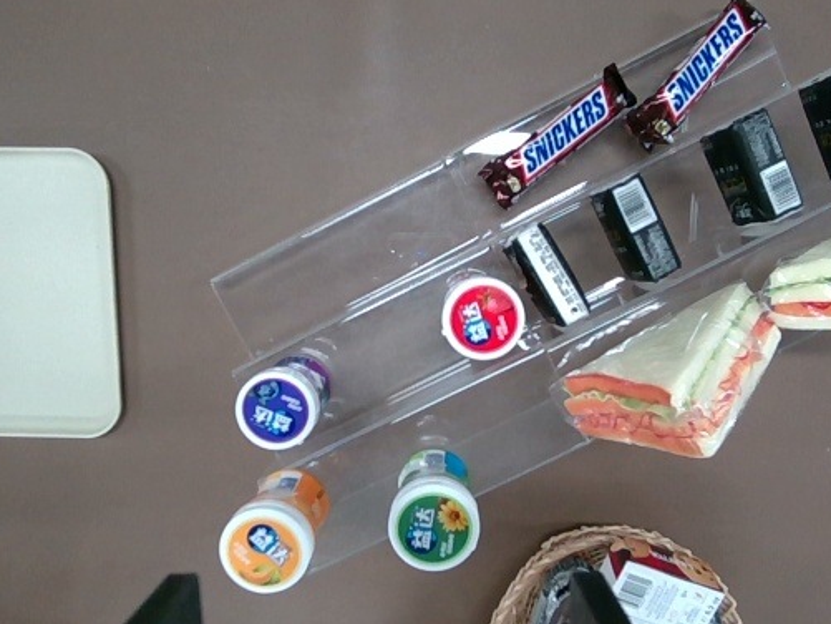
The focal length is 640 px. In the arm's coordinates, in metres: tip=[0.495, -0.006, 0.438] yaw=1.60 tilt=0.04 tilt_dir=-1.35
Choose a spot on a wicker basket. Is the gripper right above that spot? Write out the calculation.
Wicker basket: pixel (588, 541)
Where the gripper would land: (440, 352)
Gap right in the image: about 0.128 m
Gap up in the image: about -0.164 m
Image right, in the arm's axes = (cos(yaw), sin(yaw)) = (cos(1.60), sin(1.60)) = (-0.029, 1.000)
Image up, in the arm's axes = (-sin(yaw), cos(yaw)) = (-1.000, -0.029)
Move = gap right * image right + gap up * image up = 0.128 * (-0.029, 1.000) + (-0.164) * (-1.000, -0.029) = (0.160, 0.133) m
Target = tip + move = (0.495, -0.006) + (0.160, 0.133) = (0.655, 0.127) m
Distance to move = sqrt(0.160^2 + 0.133^2) = 0.208 m
Lined up (within 0.02 m)? 0.208 >= 0.02, so no
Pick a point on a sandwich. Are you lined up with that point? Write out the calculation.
Sandwich: pixel (669, 390)
Where the gripper would land: (440, 352)
Gap right in the image: about 0.129 m
Gap up in the image: about 0.008 m, ignoring height (the point only appears below the landing spot because of the viewpoint)
Image right, in the arm's axes = (cos(yaw), sin(yaw)) = (cos(1.60), sin(1.60)) = (-0.029, 1.000)
Image up, in the arm's axes = (-sin(yaw), cos(yaw)) = (-1.000, -0.029)
Move = gap right * image right + gap up * image up = 0.129 * (-0.029, 1.000) + 0.008 * (-1.000, -0.029) = (-0.012, 0.129) m
Target = tip + move = (0.495, -0.006) + (-0.012, 0.129) = (0.483, 0.123) m
Distance to move = sqrt((-0.012)^2 + 0.129^2) = 0.130 m
Lined up (within 0.02 m)? 0.130 >= 0.02, so no
